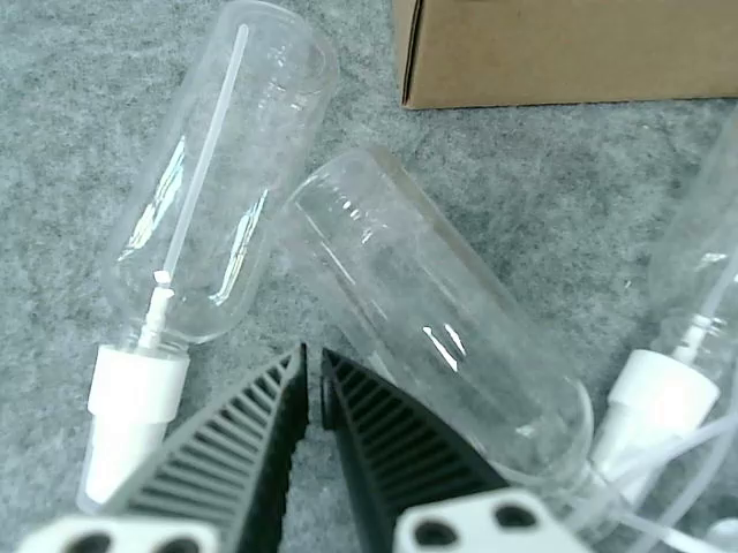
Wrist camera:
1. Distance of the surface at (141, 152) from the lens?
19.3 cm
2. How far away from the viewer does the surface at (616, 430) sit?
14.4 cm
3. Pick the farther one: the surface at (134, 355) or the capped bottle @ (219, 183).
the capped bottle @ (219, 183)
